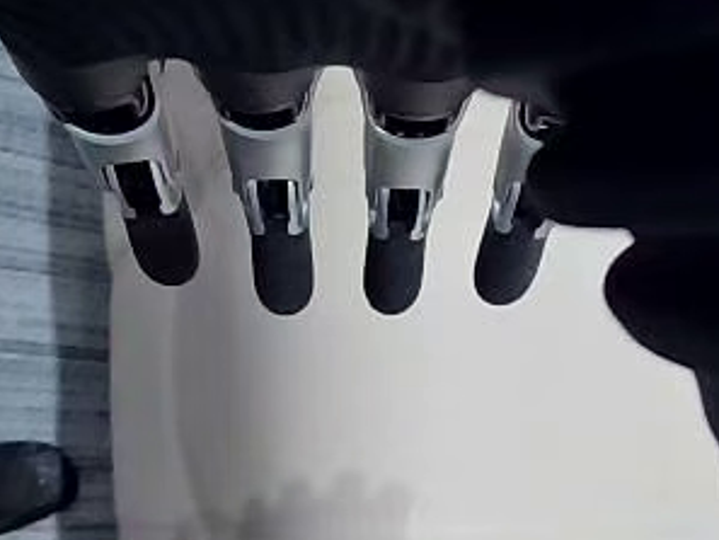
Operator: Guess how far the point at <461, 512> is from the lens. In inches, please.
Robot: ~11 inches
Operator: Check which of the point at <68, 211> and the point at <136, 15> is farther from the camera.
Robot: the point at <68, 211>
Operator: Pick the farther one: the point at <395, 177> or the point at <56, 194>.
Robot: the point at <56, 194>
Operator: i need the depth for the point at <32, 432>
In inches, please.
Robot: ~23 inches
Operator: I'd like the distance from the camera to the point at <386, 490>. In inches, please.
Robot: ~11 inches
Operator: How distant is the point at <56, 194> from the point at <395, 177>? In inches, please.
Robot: ~22 inches
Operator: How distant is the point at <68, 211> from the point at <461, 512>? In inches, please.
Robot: ~19 inches
